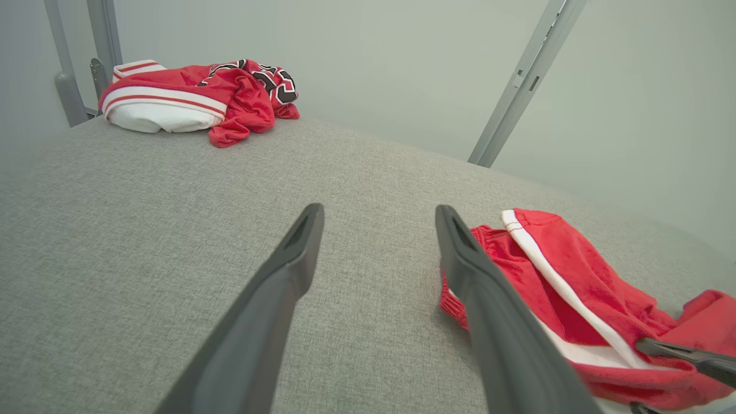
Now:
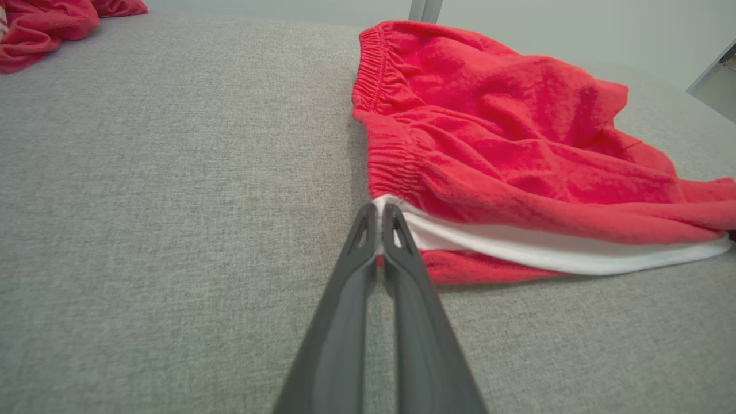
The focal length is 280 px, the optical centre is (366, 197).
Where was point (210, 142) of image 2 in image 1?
[337, 229]
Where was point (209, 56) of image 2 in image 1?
[339, 165]
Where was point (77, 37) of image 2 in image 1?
[260, 131]
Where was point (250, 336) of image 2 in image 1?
[347, 363]
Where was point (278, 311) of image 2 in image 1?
[365, 353]
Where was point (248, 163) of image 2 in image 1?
[358, 249]
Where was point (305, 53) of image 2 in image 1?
[400, 175]
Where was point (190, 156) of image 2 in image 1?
[325, 236]
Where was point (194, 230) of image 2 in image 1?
[324, 285]
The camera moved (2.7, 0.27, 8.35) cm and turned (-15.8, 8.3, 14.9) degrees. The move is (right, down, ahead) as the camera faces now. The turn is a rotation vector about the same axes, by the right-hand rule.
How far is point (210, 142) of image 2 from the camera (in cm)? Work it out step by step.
Same point in image 1: (337, 229)
Lens distortion: small
Corrected for the turn = (337, 229) rotated by (15.8, -8.3, -14.9) degrees = (295, 164)
Shift in x = 295 − 210 = 85 px
Pixels from centre = 295 − 366 = -71 px
Depth = (focal length × move right − pixels from centre × move ahead) ÷ shift = (280 × 2.7 − (-71) × 8.35) ÷ 85 = (756 − (-592.85)) ÷ 85 = 1348.85 ÷ 85 = 15.9 cm
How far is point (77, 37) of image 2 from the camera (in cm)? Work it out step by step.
Same point in image 1: (260, 131)
Lens distortion: too large to triangulate
Depth by eye ≈ 21.2 cm
